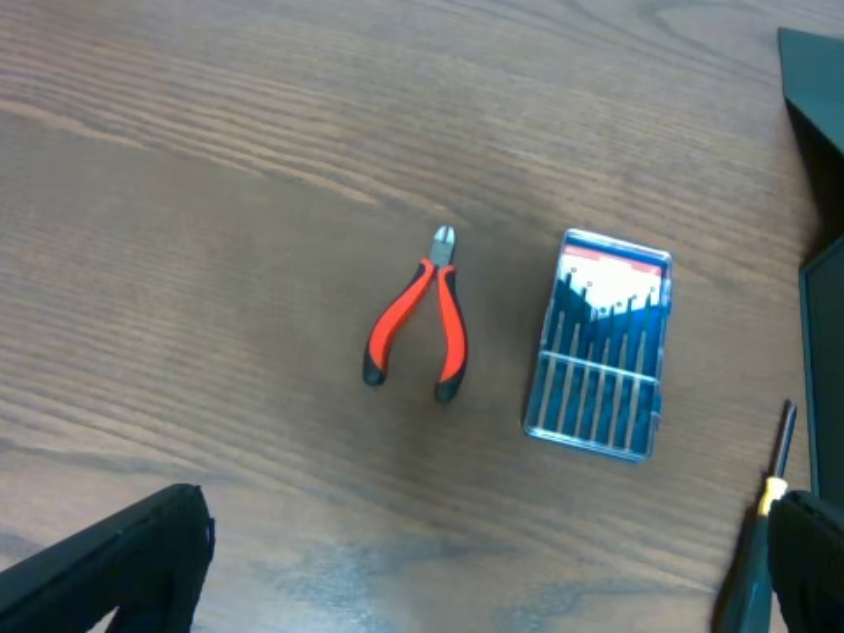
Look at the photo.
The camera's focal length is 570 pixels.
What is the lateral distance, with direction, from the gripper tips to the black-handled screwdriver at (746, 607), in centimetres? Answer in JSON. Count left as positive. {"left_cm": -12.9}
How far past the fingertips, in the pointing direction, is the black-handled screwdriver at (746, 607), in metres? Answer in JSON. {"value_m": 0.122}
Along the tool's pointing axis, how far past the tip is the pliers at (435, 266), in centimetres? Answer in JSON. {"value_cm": 25.2}
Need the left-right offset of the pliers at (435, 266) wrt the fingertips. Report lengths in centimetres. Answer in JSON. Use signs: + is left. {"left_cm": 3.3}
